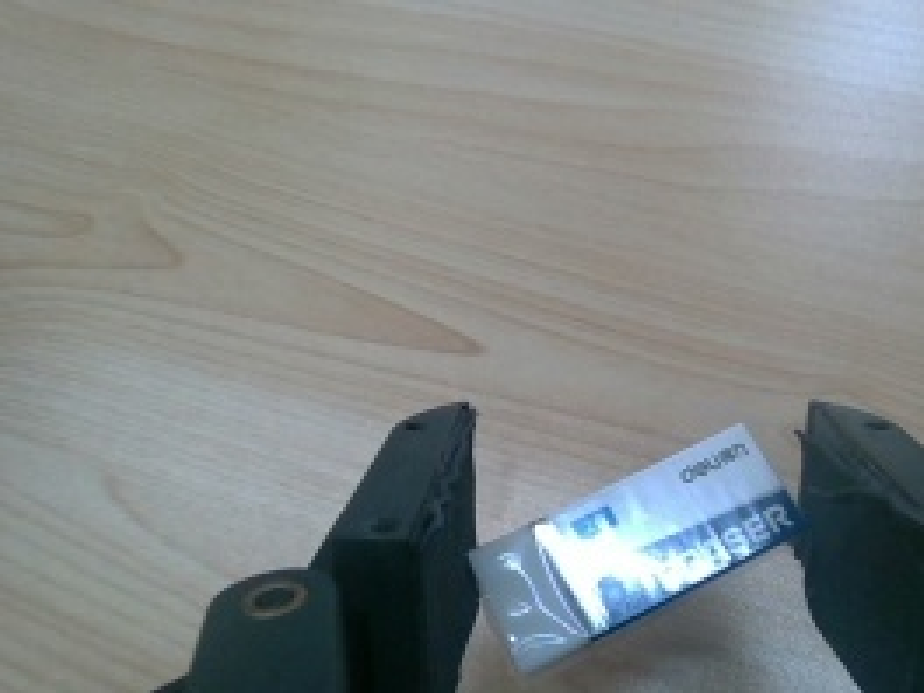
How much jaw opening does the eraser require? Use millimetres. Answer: 15
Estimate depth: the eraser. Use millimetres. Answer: 92
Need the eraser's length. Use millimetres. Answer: 40
